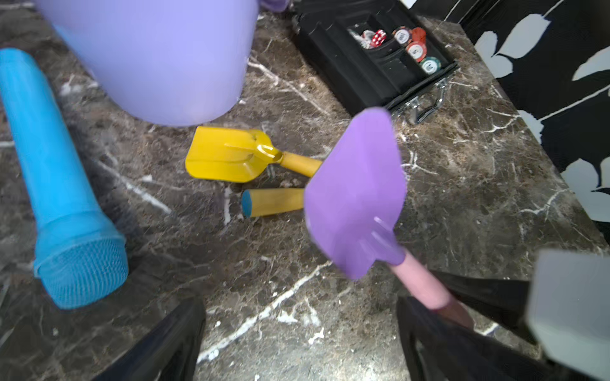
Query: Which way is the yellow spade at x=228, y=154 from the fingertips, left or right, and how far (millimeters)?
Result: Left 76 mm
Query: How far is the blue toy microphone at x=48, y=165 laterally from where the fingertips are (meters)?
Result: Left 0.195 m
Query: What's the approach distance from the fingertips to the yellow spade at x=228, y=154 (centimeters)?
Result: ~15.5 cm
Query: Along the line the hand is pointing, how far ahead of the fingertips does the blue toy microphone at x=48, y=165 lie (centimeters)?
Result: ~9.3 cm
